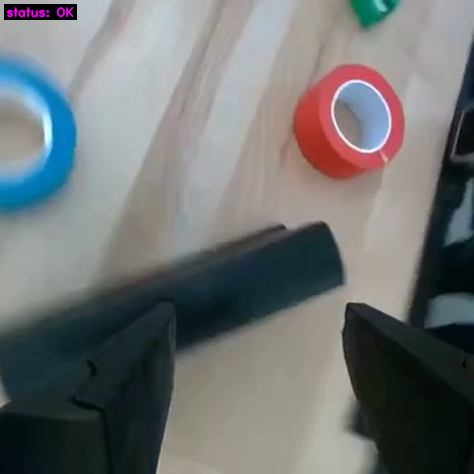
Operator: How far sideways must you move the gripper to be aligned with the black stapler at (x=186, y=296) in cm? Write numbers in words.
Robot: left two centimetres
